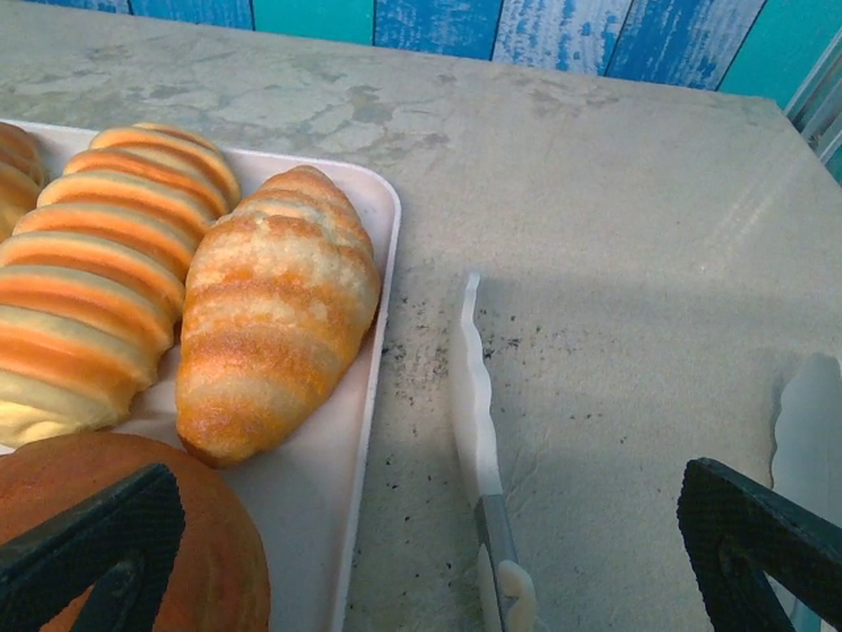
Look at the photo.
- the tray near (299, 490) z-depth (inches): 6.5
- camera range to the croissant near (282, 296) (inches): 6.6
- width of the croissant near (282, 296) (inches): 2.5
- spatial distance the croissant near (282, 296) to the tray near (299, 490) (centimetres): 6.3
